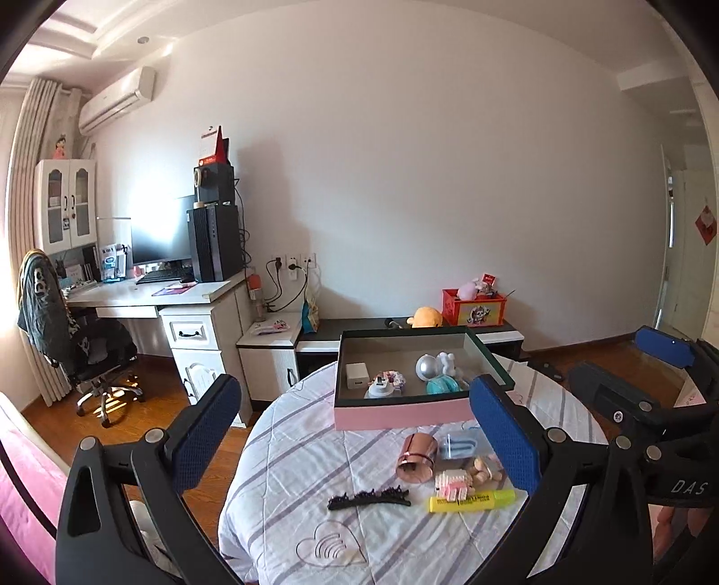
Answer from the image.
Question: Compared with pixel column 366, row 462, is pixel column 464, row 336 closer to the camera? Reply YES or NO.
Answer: NO

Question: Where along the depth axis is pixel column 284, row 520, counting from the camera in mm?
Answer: Estimated at 223 mm.

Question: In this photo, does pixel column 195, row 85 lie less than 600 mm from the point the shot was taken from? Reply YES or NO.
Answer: NO

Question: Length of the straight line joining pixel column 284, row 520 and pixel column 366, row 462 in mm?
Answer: They're about 134 mm apart.

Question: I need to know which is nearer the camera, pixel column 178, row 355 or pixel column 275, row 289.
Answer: Pixel column 178, row 355 sits closer.

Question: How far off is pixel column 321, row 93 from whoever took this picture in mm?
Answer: Close to 1279 mm.

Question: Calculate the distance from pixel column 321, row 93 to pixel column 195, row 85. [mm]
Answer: ~900 mm

